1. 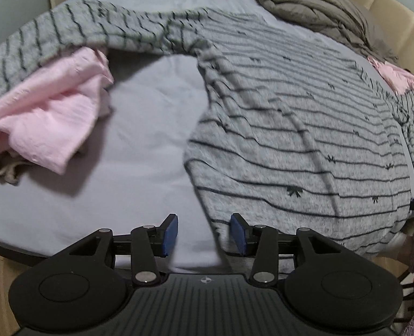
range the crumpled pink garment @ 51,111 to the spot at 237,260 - 9 inches
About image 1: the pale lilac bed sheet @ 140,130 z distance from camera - 8 inches
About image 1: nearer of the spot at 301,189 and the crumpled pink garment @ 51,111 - The crumpled pink garment @ 51,111
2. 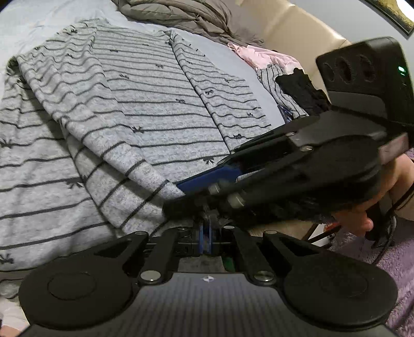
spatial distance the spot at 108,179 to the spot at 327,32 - 54 inches
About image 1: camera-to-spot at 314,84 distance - 12 inches
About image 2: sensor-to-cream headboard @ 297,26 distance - 36 inches
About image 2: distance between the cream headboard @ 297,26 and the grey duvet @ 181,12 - 34 inches
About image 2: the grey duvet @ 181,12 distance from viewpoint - 23 inches
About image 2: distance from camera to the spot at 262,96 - 22 inches
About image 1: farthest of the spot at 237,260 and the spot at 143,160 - The spot at 143,160
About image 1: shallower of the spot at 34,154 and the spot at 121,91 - The spot at 34,154
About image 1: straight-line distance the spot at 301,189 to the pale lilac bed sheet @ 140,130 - 7 inches
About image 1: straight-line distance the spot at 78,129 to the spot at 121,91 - 3 inches
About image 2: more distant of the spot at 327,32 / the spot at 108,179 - The spot at 327,32
